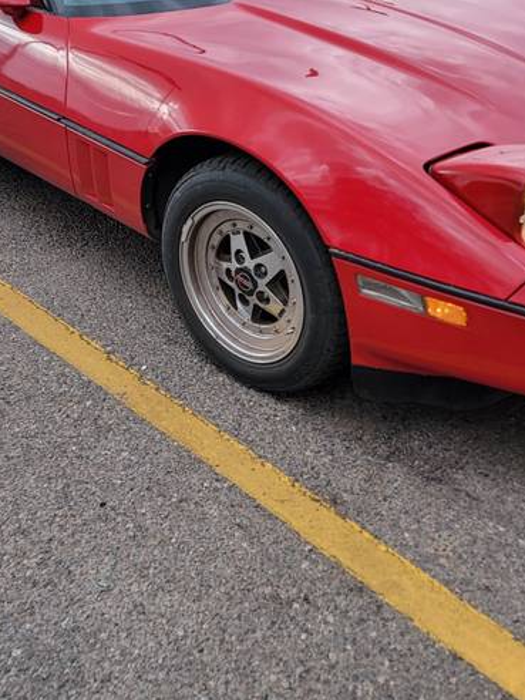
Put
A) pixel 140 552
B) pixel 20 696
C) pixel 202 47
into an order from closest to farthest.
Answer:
pixel 20 696 → pixel 140 552 → pixel 202 47

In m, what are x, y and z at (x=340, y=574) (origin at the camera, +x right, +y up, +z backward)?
(0.17, -0.50, -2.13)

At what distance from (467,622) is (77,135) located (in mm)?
1856

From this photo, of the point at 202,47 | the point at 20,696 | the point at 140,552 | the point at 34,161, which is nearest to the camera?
the point at 20,696

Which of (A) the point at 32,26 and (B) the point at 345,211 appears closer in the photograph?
(B) the point at 345,211

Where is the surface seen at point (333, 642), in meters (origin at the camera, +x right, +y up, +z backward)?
(0.14, -0.60, -1.96)

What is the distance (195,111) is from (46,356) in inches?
36.5

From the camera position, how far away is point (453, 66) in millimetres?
2501

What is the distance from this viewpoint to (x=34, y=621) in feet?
6.61

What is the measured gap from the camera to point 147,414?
266 cm

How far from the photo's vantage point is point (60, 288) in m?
3.33

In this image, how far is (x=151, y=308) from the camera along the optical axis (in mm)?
3210

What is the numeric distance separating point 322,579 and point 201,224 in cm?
108

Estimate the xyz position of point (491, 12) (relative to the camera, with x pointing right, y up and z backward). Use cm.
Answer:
(73, 108, -295)

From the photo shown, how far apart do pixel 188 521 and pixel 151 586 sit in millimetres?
228

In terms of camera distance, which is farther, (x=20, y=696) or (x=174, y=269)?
(x=174, y=269)

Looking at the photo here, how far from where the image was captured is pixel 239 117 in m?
2.41

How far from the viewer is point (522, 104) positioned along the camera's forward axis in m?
2.37

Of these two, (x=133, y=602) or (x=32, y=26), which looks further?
(x=32, y=26)

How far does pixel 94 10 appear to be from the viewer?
298 cm

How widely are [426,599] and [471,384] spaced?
0.54 metres

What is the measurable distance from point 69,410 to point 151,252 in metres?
1.06

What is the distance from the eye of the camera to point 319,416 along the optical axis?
8.69ft
